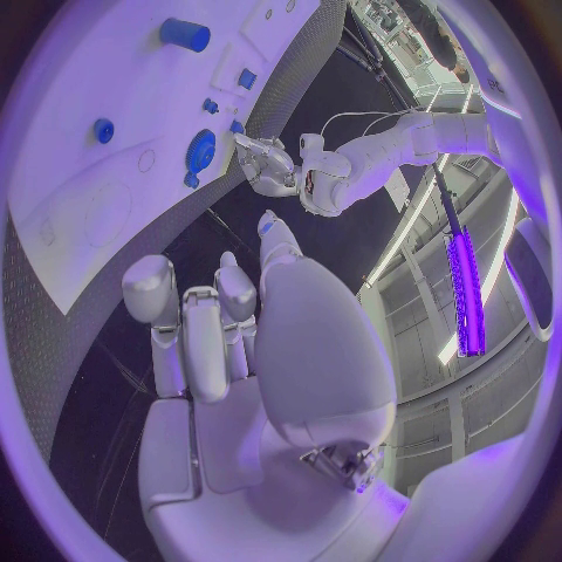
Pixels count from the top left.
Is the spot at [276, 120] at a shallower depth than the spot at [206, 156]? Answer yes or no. No.
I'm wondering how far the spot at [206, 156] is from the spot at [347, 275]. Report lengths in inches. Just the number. 46.8
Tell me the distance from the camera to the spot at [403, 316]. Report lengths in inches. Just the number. 89.1
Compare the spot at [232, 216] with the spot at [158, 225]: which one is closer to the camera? spot at [158, 225]
